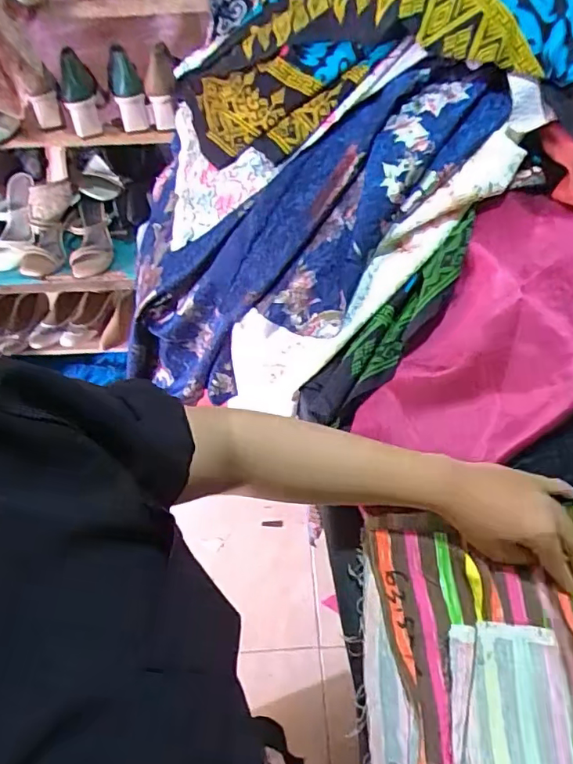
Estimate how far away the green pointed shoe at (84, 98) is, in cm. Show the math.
Edge pixels: (71, 48), (82, 139)
True size across the view: about 17.1 cm
Size in pixels = sqrt((82 - 71)^2 + (139 - 48)^2) = 92 px
Focal length: about 530 px
Distance = focal length * true size / size in pixels = 530 * 17.1 / 92 = 98.5 cm
